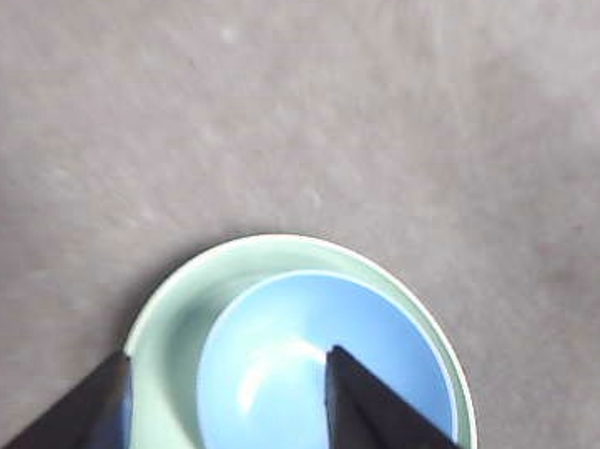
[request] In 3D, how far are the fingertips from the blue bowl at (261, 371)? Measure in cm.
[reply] approx. 31 centimeters
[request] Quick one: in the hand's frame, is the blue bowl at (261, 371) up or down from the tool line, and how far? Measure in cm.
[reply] 17 centimeters down
